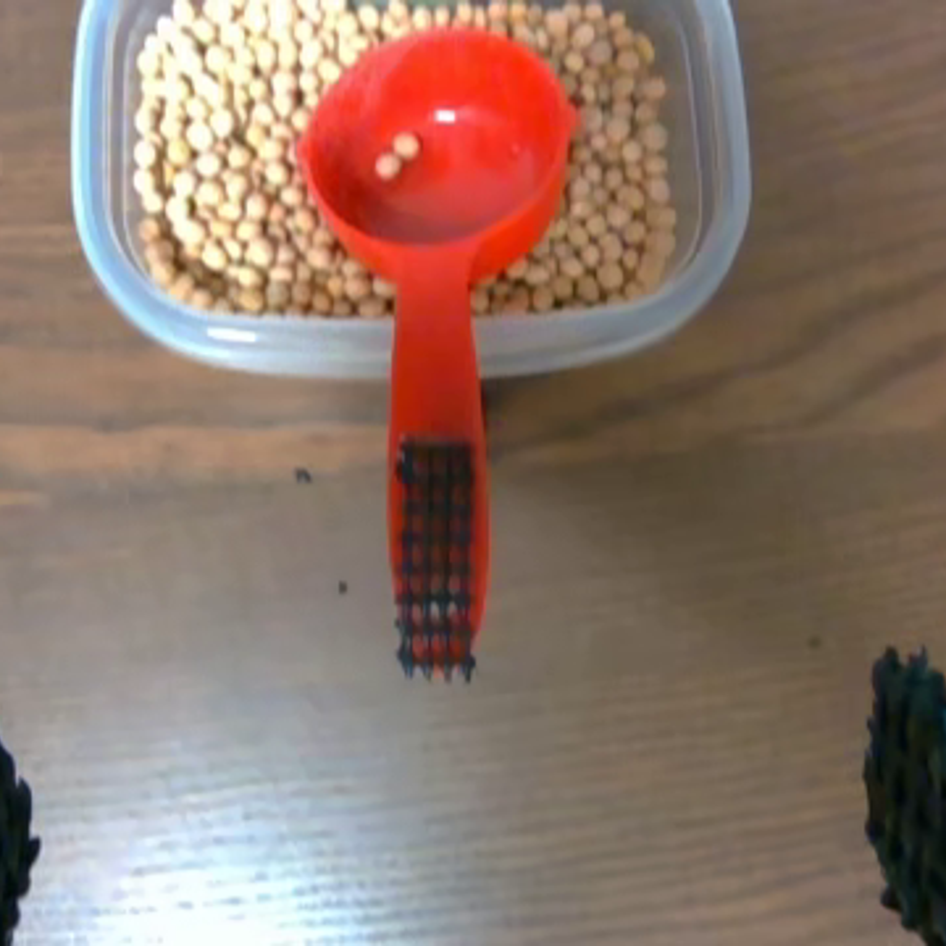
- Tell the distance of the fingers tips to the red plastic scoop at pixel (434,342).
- ~4.3 in.
